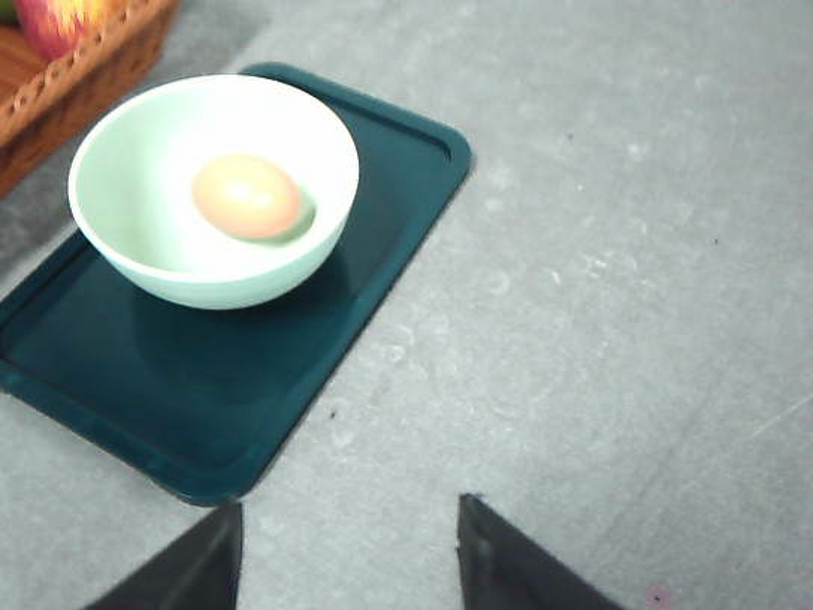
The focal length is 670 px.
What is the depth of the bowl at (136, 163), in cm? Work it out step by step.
Actual size: about 13.2 cm
Opposite edges: (81, 143), (341, 230)
Size in pixels = sqrt((341 - 81)^2 + (230 - 143)^2) = 274 px
Distance from the camera = focal length * actual size / size in pixels = 670 * 13.2 / 274 = 32.3 cm
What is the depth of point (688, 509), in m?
0.302
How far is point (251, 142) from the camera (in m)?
0.364
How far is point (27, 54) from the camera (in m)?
0.449
